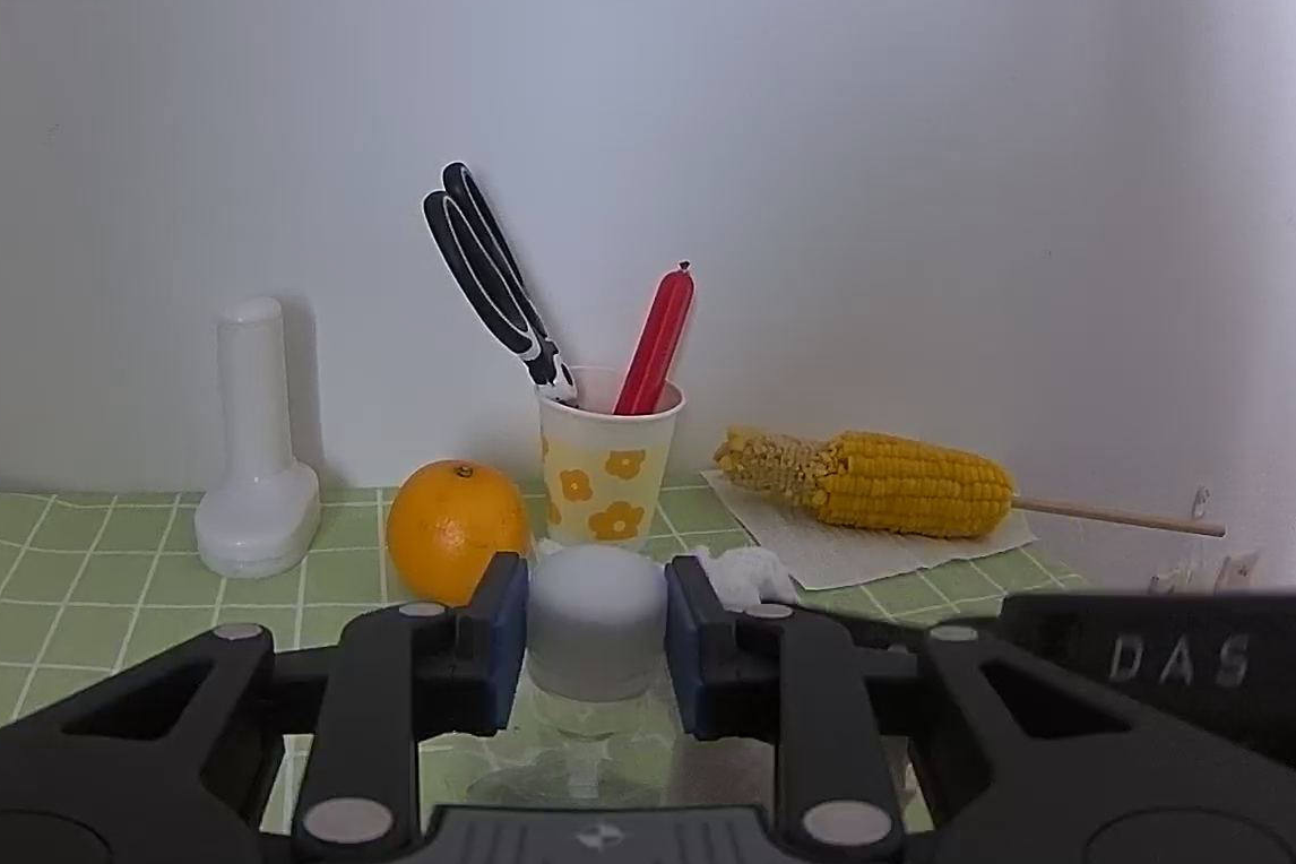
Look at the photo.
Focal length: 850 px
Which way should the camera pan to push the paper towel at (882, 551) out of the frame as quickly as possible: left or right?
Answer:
left
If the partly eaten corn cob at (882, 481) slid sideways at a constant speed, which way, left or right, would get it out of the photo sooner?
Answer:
right
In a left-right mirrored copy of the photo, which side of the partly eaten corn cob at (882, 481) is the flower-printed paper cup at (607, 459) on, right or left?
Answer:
right
